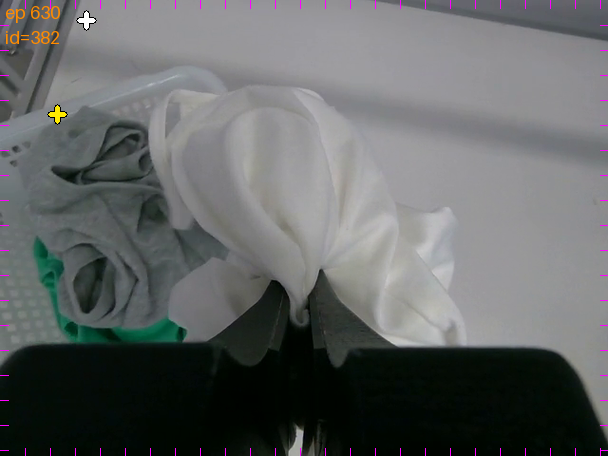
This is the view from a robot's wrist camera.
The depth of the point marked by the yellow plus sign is 34.2 centimeters.
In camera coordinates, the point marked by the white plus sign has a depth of 49.2 centimeters.
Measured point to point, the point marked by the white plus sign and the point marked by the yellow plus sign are 23.9 centimeters apart.
